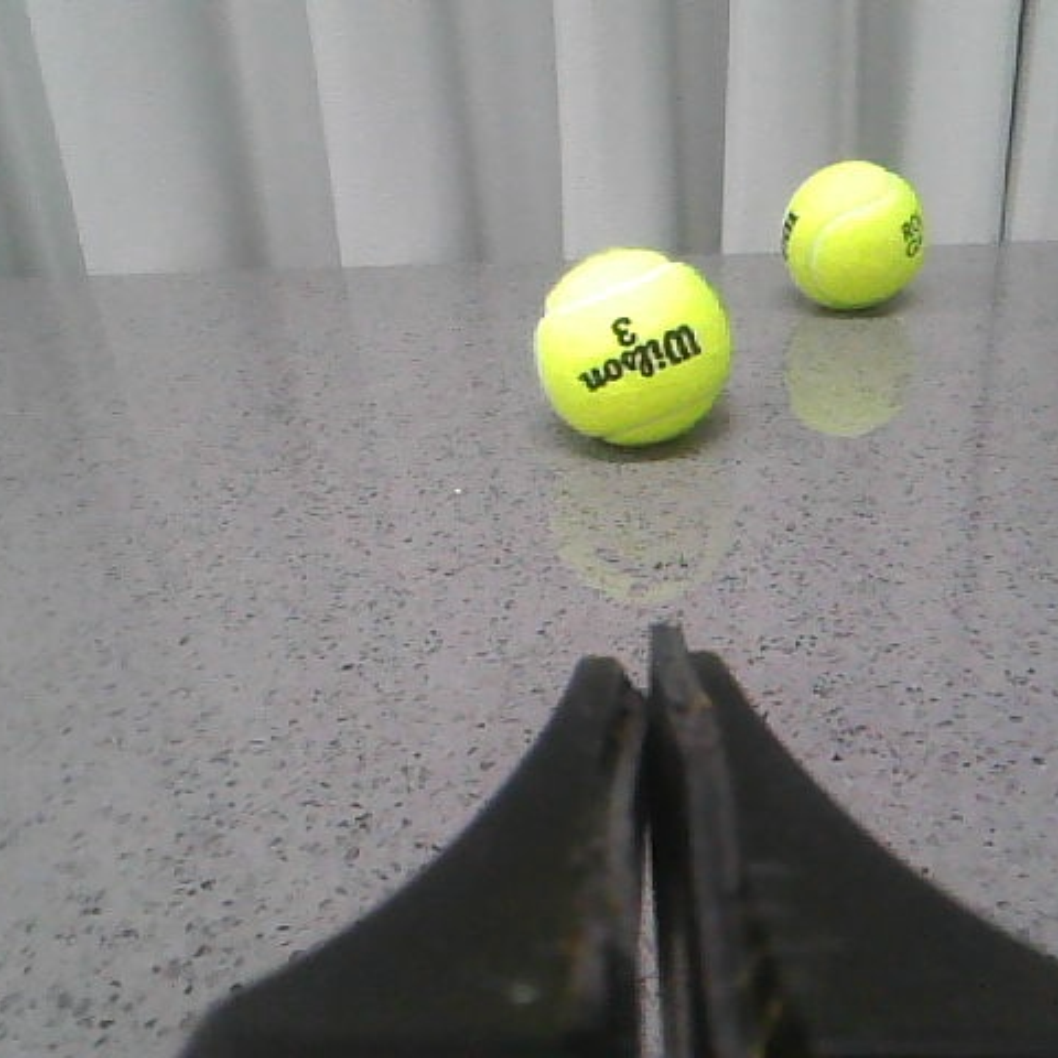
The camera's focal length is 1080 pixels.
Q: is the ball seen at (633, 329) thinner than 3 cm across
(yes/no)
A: no
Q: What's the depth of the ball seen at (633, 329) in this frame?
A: 14.2 in
